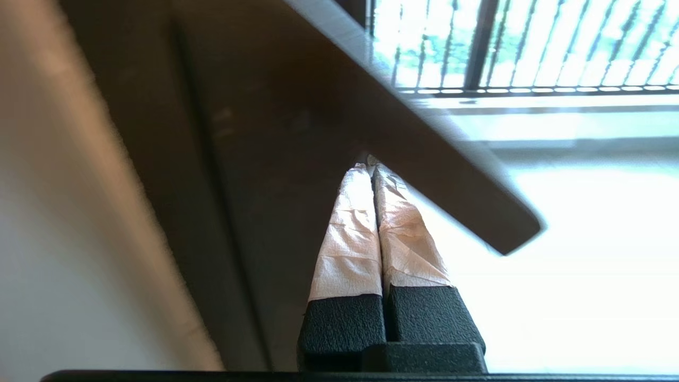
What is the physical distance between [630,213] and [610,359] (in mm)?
894

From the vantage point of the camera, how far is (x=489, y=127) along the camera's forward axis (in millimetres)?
1855

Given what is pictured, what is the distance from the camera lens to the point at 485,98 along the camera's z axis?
189.7cm

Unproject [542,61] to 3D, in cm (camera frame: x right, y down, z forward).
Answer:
(103.5, -69.1, 179.7)

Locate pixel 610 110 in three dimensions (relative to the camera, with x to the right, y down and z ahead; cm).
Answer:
(139.6, -43.7, 180.1)

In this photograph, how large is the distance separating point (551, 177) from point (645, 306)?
0.80m

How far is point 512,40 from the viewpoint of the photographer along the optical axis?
173.2 cm

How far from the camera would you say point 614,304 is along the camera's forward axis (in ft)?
4.08

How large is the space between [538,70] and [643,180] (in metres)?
0.82

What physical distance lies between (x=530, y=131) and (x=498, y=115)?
21.0 cm

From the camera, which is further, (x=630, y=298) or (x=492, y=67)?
(x=492, y=67)

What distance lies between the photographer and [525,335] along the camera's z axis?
114.3 cm

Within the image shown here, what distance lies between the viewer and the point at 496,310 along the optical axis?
4.001 ft

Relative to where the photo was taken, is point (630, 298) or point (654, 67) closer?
point (630, 298)

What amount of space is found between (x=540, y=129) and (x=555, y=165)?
0.23 meters

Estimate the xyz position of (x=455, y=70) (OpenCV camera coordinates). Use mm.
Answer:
(586, -651, 1814)

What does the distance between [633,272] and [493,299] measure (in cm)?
61.2

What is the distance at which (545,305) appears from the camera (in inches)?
48.66

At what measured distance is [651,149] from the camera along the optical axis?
1.99 meters

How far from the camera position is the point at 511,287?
1299 mm

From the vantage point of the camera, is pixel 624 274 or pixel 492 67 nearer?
pixel 624 274
